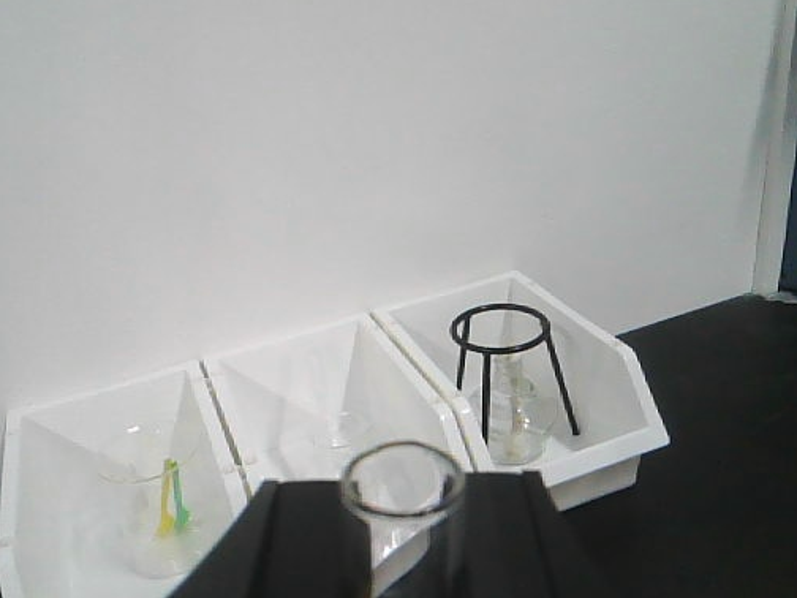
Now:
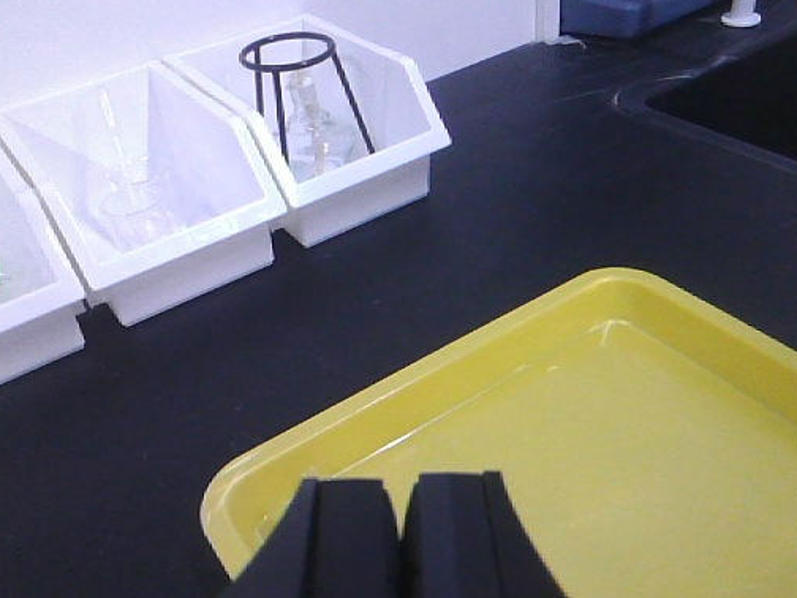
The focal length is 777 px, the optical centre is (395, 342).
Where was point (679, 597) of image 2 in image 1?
out of view
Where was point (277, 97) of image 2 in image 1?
[485, 377]
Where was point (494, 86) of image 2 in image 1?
[705, 346]
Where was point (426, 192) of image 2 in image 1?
[631, 482]
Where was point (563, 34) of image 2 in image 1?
[784, 290]
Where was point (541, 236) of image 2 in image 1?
[772, 570]
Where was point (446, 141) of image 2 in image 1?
[664, 440]
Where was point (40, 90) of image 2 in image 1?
[255, 339]
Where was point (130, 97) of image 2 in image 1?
[336, 347]
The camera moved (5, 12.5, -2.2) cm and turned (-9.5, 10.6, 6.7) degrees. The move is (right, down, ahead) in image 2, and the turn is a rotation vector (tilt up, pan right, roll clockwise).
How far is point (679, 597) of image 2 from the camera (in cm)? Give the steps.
In image 1: out of view, so can't triangulate
Depth by eye ≈ 37.2 cm
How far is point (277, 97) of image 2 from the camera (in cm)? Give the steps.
In image 1: (485, 377)
Lens distortion: small
Without the rotation = (485, 377) rotated by (9.5, -10.6, -6.7) degrees = (337, 245)
Parallax in y = 245 - 97 = 148 px
Pixels from centre = 245 - 342 = -97 px
Depth = (focal length · move down - pixels from centre · move ahead) / parallax = (777 · 12.5 - (-97) · (-2.2)) / 148 = (9712.5 - 213.4) / 148 = 9499.1 / 148 = 64.2 cm
